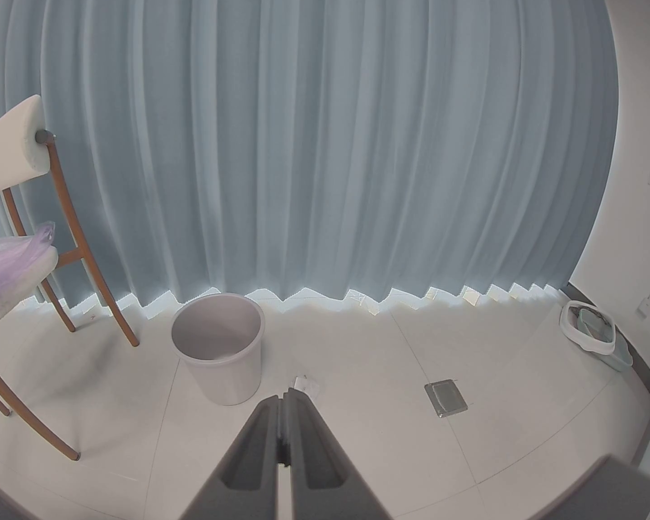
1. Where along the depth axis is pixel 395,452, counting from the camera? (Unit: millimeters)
435
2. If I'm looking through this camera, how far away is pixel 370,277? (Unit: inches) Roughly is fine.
35
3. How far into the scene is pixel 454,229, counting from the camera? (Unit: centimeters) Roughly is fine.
85
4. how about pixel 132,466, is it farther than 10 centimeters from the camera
Yes
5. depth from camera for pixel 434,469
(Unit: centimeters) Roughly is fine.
40
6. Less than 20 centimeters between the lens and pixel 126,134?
No
